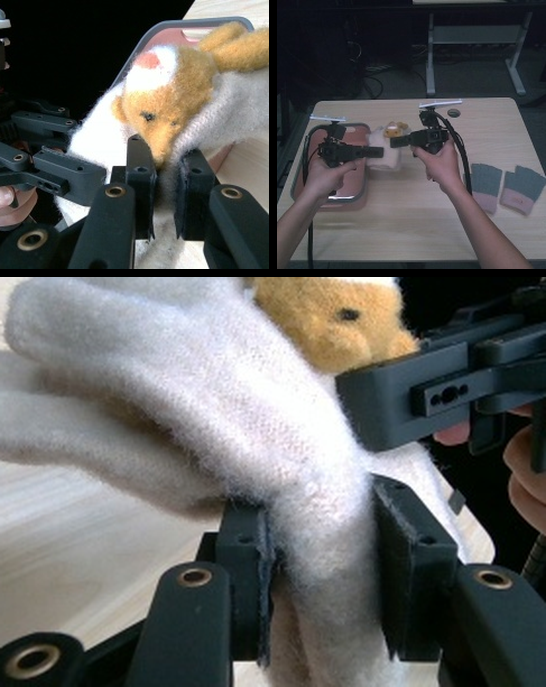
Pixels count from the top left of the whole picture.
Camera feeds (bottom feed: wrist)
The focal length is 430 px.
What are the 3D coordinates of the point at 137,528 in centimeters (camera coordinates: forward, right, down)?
(28.8, -9.1, 3.2)

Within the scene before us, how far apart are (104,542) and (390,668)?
0.220 m

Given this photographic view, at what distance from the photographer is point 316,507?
8.6cm

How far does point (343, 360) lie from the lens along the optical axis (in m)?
0.119

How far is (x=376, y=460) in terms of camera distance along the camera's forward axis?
5.34 inches

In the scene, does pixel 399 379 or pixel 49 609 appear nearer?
pixel 399 379

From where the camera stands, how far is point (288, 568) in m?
0.086

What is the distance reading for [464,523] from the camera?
537 millimetres

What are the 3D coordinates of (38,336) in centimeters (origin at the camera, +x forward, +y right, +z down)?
(9.1, -5.0, -3.1)

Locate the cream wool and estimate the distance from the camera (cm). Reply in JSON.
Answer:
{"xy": [188, 395], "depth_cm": 8.0}

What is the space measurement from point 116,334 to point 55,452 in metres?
0.028

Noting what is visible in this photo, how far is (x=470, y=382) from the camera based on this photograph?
121mm

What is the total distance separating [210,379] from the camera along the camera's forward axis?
0.265 feet

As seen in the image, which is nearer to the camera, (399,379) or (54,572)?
(399,379)

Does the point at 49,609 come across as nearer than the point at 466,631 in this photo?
No

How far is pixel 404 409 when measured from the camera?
0.121 meters

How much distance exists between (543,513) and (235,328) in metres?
0.162

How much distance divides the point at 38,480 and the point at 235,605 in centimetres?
23.9
